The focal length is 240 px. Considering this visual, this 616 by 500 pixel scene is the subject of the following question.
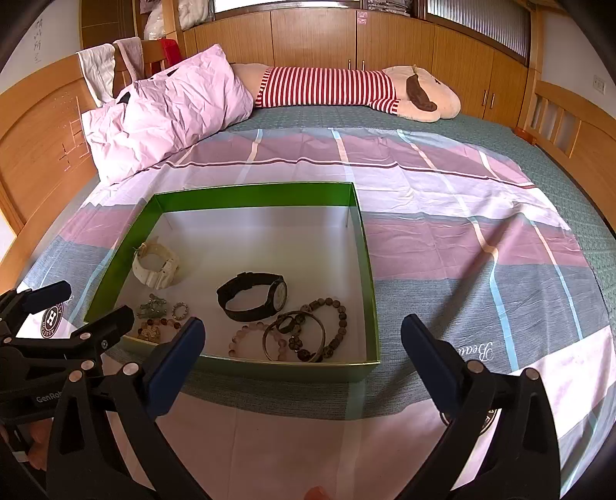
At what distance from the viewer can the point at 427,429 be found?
0.482 ft

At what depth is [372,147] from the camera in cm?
49.7

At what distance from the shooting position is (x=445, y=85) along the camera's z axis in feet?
2.231

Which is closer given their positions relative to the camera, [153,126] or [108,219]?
[108,219]

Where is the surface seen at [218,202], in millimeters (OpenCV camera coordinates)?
(-111, -63, 292)

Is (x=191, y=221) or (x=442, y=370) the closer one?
(x=442, y=370)

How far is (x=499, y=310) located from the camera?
21.5cm

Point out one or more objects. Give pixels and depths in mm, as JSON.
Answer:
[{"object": "striped plush toy", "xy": [347, 90], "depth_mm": 735}, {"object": "green-walled box", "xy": [364, 246], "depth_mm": 201}, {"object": "white watch", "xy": [156, 267], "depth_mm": 243}, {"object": "black watch", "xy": [254, 296], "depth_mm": 255}]

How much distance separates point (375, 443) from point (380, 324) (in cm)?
12.1

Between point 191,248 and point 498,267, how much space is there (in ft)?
1.433

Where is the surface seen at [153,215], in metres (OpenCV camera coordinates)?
(-0.212, -0.049, 0.285)

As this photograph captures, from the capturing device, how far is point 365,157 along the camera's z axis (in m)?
0.467

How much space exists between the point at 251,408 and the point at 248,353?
0.056 meters

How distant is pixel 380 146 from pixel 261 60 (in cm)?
81.3

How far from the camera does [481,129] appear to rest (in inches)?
28.90

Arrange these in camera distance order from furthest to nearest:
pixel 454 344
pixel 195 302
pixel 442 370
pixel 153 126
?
1. pixel 153 126
2. pixel 195 302
3. pixel 454 344
4. pixel 442 370

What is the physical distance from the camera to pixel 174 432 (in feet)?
0.493

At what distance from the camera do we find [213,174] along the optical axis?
0.447m
